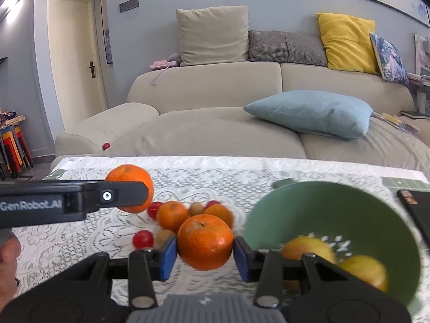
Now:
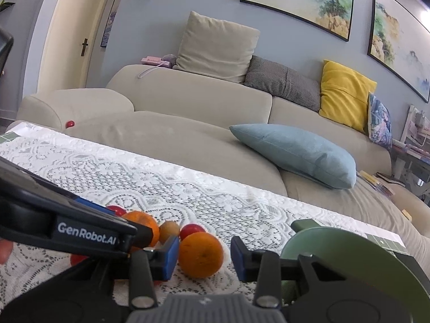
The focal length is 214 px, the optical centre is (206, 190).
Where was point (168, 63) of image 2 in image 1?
[175, 62]
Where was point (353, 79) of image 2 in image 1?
[351, 24]
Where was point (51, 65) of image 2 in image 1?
[68, 96]
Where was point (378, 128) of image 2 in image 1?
[389, 66]
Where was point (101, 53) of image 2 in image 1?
[111, 70]
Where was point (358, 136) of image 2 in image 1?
[373, 79]
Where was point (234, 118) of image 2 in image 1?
[251, 95]
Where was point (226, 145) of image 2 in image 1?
[245, 124]
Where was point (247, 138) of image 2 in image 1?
[261, 113]
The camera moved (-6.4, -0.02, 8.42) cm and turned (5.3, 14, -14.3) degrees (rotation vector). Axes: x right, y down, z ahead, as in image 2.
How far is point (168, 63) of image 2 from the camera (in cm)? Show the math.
Same point in image 1: (175, 62)
Lens distortion: too large to triangulate
Estimated depth ≈ 113.7 cm
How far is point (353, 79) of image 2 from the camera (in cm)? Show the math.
Same point in image 1: (351, 24)
Lens distortion: too large to triangulate
Estimated depth ≈ 97.5 cm
